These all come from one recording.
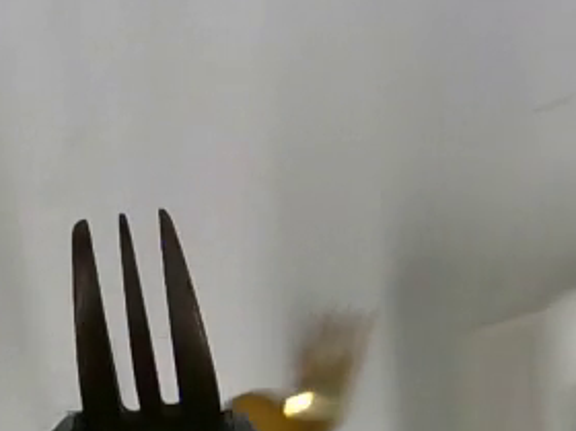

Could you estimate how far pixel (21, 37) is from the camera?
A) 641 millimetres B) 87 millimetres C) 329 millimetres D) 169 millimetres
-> C
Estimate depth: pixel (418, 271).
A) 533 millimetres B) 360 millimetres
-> B
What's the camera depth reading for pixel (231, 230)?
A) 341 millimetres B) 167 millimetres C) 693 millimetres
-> A
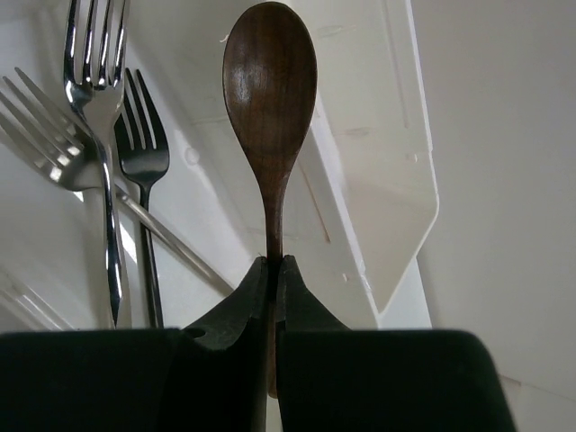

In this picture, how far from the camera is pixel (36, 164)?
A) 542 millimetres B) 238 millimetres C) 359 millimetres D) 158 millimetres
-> D
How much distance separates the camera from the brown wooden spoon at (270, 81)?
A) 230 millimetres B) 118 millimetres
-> B
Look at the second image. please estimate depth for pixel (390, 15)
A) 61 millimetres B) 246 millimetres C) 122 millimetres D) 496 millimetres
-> B
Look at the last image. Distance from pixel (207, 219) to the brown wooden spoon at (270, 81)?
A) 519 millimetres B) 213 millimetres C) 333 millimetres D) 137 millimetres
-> D
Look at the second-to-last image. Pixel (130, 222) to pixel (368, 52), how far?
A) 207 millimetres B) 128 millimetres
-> B
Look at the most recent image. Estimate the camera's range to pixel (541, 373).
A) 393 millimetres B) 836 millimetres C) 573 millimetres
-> C
